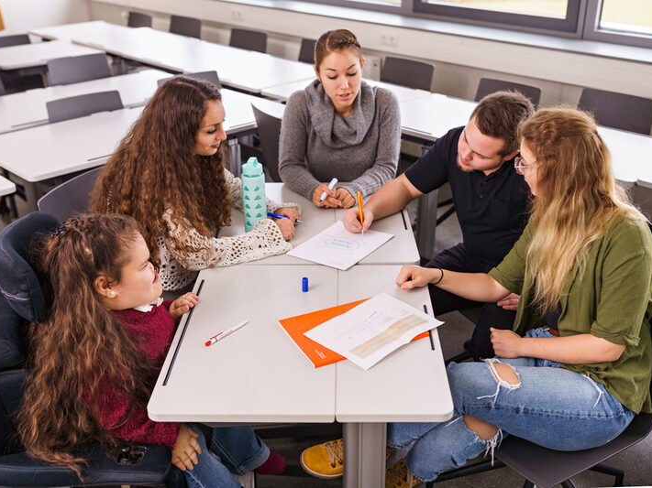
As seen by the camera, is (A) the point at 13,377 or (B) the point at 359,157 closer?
(A) the point at 13,377

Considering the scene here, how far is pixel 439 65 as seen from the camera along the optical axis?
4.58 m

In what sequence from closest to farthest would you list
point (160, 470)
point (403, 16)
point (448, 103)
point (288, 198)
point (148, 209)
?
point (160, 470)
point (148, 209)
point (288, 198)
point (448, 103)
point (403, 16)

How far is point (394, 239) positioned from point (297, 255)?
34 centimetres

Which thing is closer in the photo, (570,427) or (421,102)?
(570,427)

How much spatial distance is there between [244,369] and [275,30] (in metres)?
4.70

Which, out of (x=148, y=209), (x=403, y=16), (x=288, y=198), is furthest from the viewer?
(x=403, y=16)

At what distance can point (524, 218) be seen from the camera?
2.12 metres

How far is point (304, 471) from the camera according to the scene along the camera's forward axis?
2085mm

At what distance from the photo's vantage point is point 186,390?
4.79 feet

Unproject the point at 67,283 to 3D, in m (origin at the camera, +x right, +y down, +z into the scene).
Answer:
(-0.63, 0.10, 1.52)

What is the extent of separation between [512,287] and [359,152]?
925 mm

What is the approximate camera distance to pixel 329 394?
4.68 feet

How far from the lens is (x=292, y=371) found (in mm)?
1508

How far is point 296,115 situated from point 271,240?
26.6 inches

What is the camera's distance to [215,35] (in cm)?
633

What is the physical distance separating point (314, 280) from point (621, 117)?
2233 mm

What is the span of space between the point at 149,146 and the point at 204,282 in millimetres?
466

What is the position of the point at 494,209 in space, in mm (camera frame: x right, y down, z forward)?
(569, -118, 2131)

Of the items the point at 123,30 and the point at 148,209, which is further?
the point at 123,30

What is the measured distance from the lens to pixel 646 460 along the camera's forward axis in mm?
2221

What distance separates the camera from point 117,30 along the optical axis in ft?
19.0

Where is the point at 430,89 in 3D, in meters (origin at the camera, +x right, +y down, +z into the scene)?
(0.70, -1.04, 4.21)
